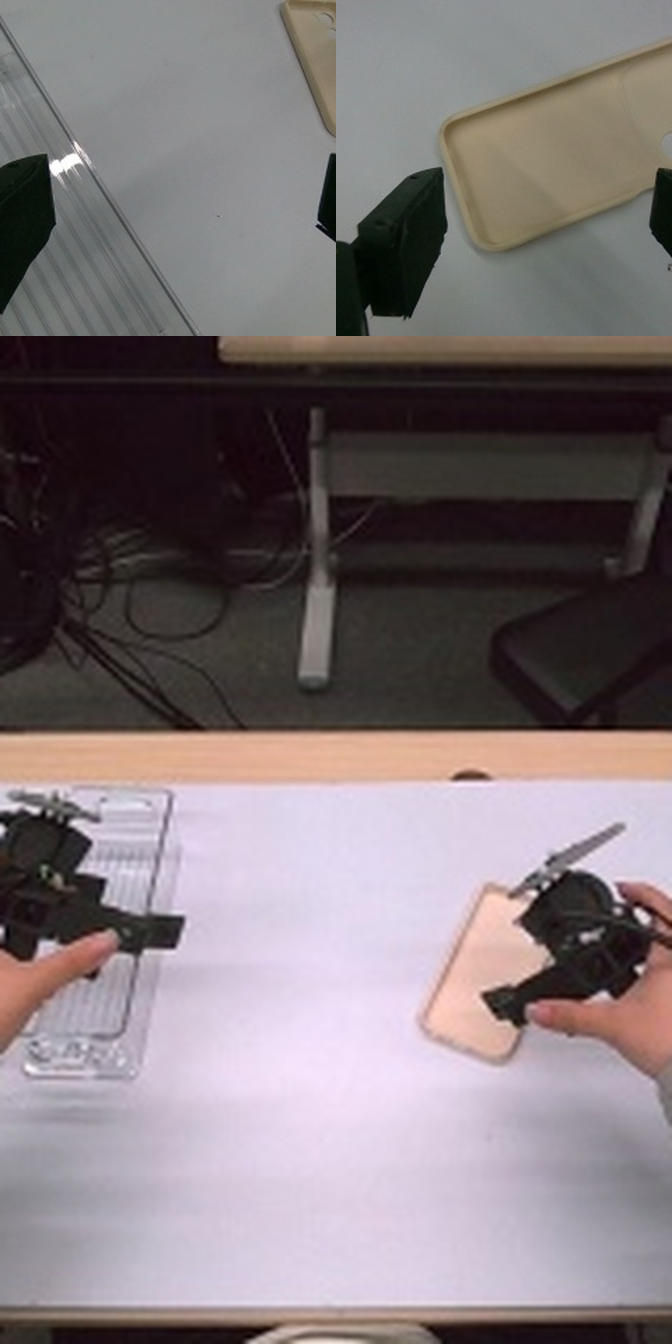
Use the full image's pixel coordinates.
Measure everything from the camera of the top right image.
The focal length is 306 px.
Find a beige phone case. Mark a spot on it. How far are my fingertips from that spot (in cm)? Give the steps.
Where the fingertips would meet: at (545, 185), depth ≈ 11.2 cm
Beige phone case: at (590, 153), depth ≈ 17.7 cm
Ahead = object depth - fingertip depth = 17.7 - 11.2 = 6.5 cm
Right of the fingertips ≈ 3.1 cm
Down from the fingertips ≈ -1.5 cm
Distance = √(ahead² + right² + down²) = √(6.5² + 3.1² + (-1.5)²) = 7.4 cm
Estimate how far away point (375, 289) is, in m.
0.067
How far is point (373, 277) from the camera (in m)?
0.067
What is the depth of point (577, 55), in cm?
19.1
